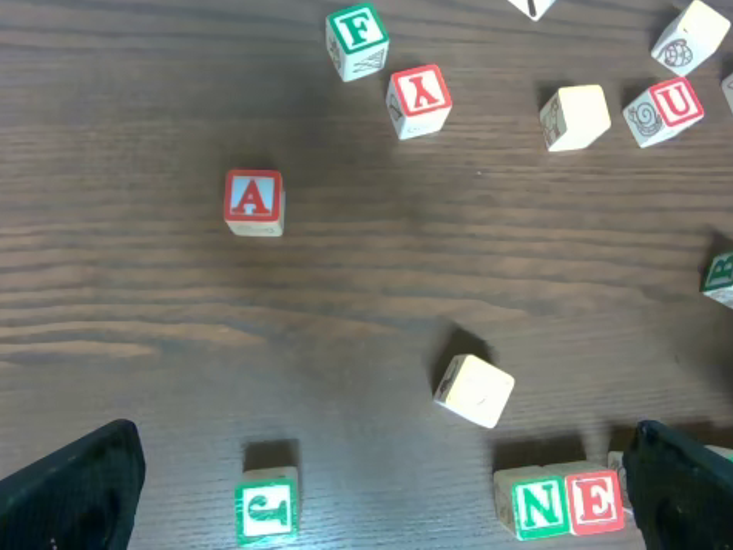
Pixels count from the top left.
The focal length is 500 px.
Turn this picture upside down. Is the block at pixel (474, 390) then on the left or right of the green-lettered cube at pixel (269, 485)?
Answer:
Left.
Would shifting the green-lettered cube at pixel (269, 485) a little to the left in the picture bring it closer to the block at pixel (474, 390) there?
Answer:
No.
